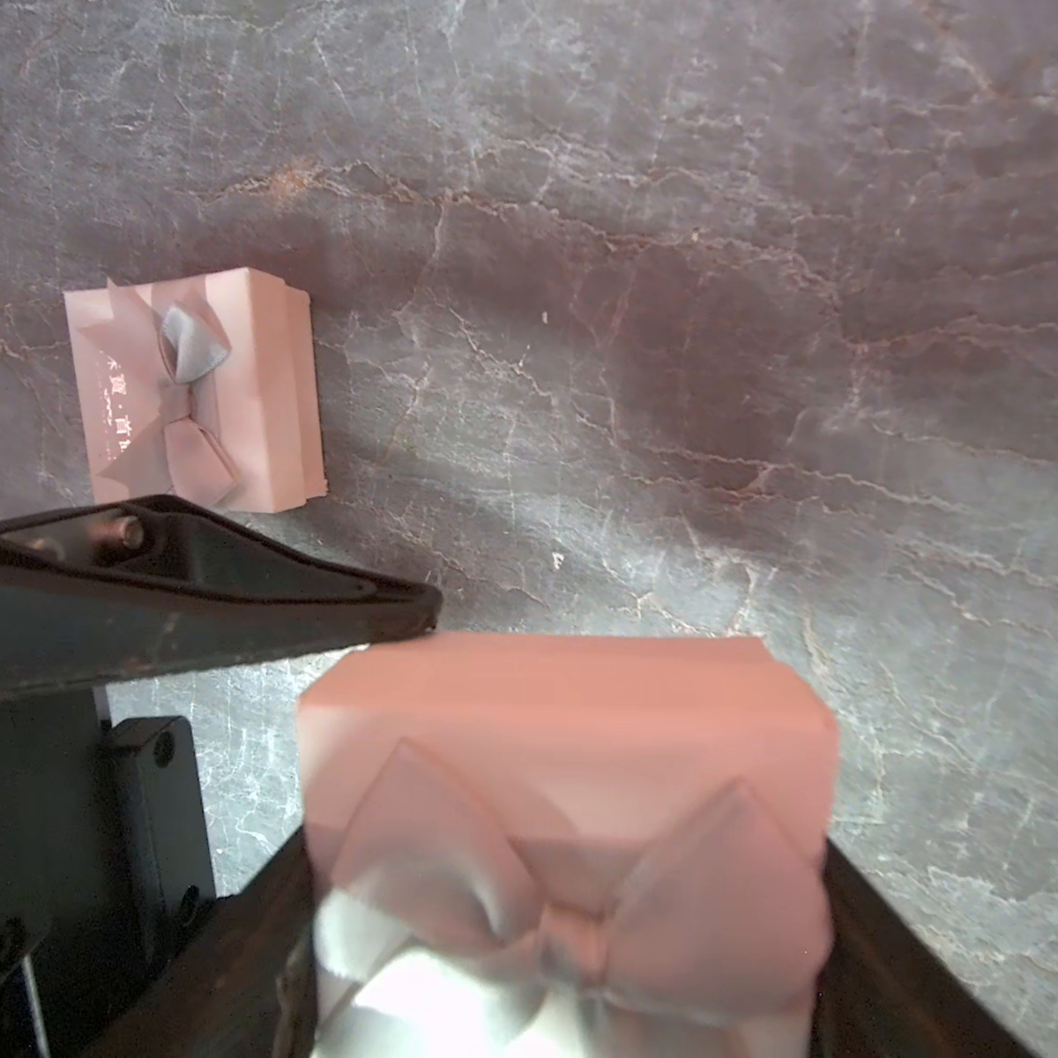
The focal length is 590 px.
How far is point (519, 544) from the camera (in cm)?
21.9
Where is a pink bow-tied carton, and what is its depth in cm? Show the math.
Position in the image: (568, 799)
Edges: (307, 845), (824, 845)
Span in pixels = 824 − 307 = 517 px
Real span ≈ 6.9 cm
Depth = focal length × real span / span in pixels = 590 × 6.9 / 517 = 7.9 cm
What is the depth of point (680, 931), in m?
0.07
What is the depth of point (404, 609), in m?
0.11
